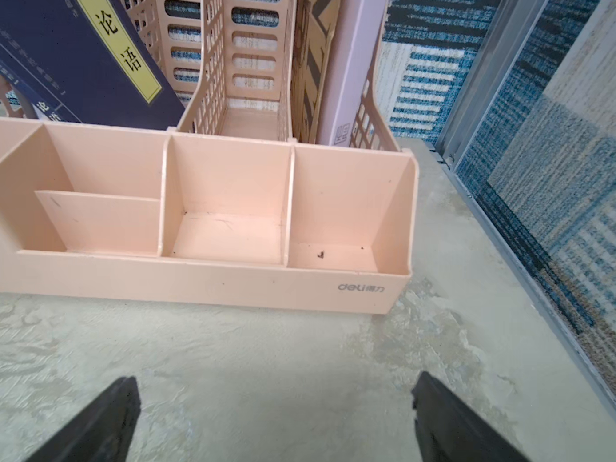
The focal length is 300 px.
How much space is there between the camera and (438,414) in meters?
0.091

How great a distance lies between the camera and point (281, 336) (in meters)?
0.208

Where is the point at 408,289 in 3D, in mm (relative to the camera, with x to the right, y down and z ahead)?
(82, 45, 258)

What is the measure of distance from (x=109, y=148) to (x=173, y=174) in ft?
0.149

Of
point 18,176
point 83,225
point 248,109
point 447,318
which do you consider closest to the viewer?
point 18,176

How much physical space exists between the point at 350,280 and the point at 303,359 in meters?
0.058

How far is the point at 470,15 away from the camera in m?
0.401

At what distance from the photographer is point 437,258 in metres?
0.289

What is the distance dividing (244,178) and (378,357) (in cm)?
14.9

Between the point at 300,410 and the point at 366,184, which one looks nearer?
the point at 300,410

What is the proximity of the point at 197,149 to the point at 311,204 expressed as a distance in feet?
0.299

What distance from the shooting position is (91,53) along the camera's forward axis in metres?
0.213

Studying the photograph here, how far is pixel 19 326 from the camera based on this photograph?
178 millimetres

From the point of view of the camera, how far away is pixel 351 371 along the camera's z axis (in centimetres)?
20.1

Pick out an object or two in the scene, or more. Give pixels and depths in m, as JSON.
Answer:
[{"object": "metal frame rail", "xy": [501, 58], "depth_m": 0.410}, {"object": "peach organiser", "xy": [133, 284], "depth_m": 0.186}]

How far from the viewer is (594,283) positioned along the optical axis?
300 mm

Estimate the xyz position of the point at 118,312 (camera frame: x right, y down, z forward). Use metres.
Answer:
(-0.133, 0.053, 0.197)
